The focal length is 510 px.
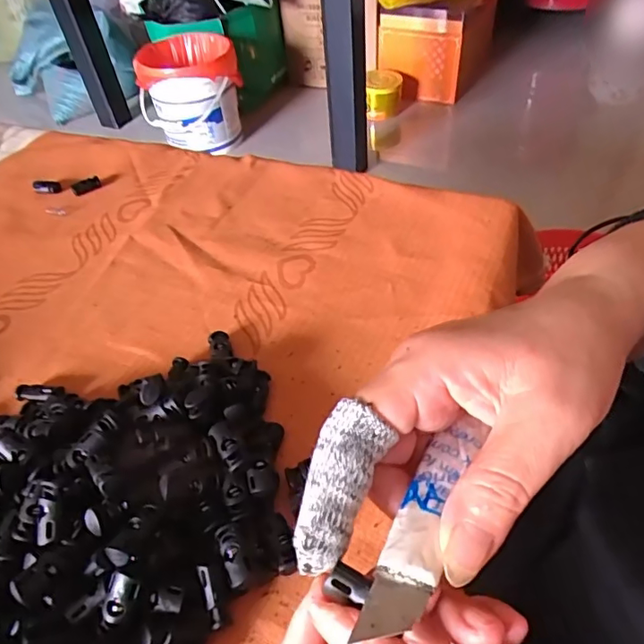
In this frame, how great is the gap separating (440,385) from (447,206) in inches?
11.04

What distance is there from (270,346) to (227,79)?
1.24 m

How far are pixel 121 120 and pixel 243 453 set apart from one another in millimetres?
1667

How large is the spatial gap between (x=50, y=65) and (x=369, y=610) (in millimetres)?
1963

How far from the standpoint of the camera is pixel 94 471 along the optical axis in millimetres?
235

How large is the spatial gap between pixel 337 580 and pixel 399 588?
0.064ft

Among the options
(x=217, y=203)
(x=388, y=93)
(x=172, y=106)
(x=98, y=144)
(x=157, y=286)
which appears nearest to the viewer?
(x=157, y=286)

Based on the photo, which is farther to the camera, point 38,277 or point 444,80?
point 444,80

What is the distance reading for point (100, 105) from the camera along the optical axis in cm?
159.5

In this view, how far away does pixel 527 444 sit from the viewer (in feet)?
0.51

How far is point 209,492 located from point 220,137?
4.523 ft

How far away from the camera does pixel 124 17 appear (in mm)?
1698

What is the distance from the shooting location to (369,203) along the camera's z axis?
0.44 metres

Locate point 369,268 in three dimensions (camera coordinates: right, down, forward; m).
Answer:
(0.035, -0.039, 0.377)

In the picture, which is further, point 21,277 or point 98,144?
point 98,144

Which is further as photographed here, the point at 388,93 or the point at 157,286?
the point at 388,93

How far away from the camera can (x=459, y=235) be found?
1.290 ft

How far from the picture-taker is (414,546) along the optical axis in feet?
0.52

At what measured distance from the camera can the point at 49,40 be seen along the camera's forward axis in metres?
1.57

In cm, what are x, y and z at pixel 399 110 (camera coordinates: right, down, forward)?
(24.6, -67.2, 161.6)

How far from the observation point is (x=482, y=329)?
178 mm

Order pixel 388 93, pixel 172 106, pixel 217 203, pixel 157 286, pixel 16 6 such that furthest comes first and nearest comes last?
pixel 16 6
pixel 388 93
pixel 172 106
pixel 217 203
pixel 157 286

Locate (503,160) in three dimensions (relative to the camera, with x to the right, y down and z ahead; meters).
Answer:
(0.634, -0.565, 1.781)
